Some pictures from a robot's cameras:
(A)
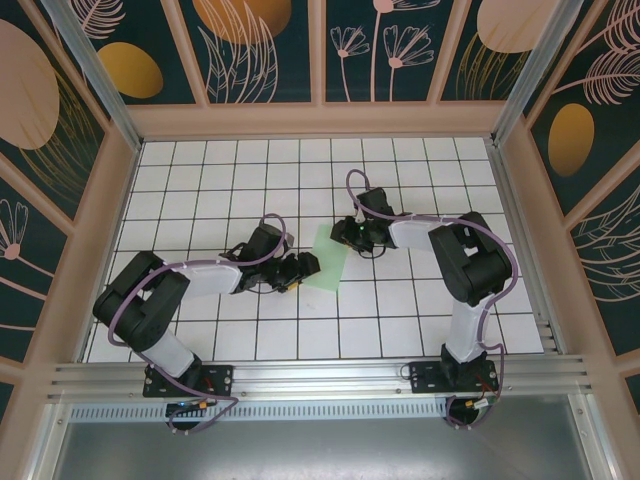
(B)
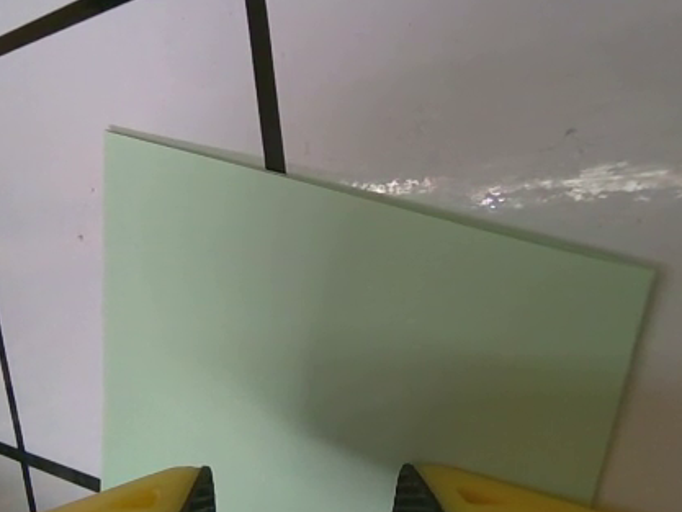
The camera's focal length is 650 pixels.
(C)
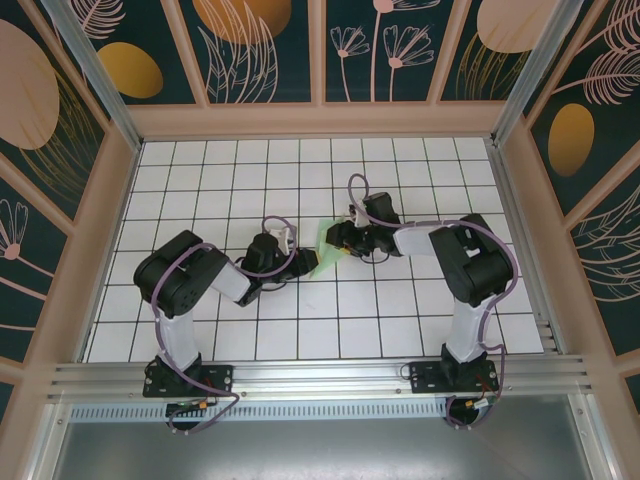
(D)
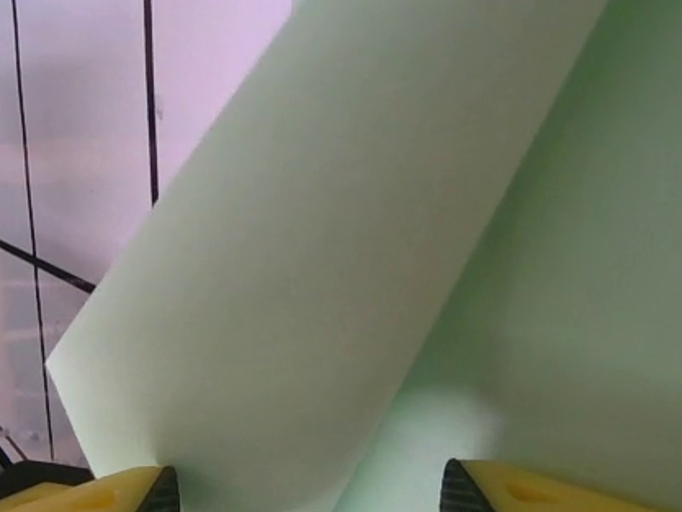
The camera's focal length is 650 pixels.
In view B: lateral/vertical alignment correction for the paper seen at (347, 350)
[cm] 1 to the right, 2 up
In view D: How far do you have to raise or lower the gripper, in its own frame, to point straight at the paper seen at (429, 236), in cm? 4 up
